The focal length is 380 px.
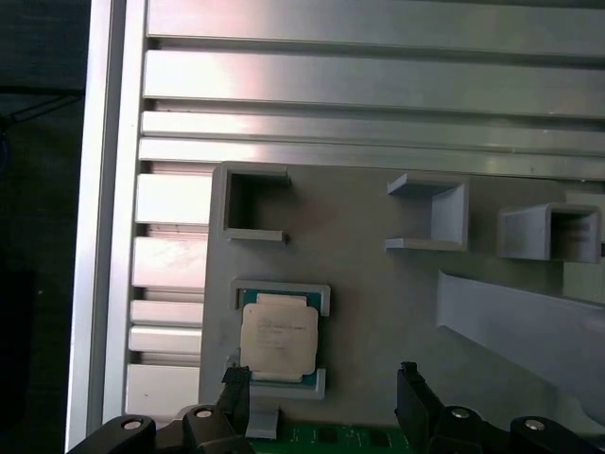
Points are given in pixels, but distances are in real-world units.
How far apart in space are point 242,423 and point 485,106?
0.228 metres

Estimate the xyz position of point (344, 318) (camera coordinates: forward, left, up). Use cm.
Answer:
(22.6, -2.6, -5.3)

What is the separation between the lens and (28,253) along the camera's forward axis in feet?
3.597

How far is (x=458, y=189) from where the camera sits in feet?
0.631

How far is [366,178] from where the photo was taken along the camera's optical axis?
0.753ft

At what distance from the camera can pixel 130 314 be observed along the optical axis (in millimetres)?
235

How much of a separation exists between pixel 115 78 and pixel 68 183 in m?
1.039

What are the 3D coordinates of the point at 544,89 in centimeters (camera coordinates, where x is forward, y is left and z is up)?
(23.7, -15.6, 9.1)

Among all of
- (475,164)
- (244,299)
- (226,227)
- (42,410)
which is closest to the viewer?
(226,227)

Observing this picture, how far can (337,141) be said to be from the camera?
0.237 m

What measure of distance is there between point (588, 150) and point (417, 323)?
15.6cm

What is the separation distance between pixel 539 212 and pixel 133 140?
23.9 cm

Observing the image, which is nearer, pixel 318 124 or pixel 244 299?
pixel 244 299

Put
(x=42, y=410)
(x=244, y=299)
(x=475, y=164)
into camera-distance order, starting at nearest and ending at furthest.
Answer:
(x=244, y=299) → (x=475, y=164) → (x=42, y=410)

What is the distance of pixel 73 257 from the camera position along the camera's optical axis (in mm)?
1094

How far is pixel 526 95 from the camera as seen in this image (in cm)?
23.7

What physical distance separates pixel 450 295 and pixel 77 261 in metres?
0.228

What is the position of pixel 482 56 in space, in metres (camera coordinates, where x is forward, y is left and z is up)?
(0.239, -0.117, 0.112)

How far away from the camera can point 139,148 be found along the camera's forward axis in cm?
23.9

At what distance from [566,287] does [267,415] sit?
20.1cm

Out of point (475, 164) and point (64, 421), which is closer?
point (475, 164)

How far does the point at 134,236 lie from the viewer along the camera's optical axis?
237 mm

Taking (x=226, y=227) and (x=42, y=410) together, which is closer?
(x=226, y=227)
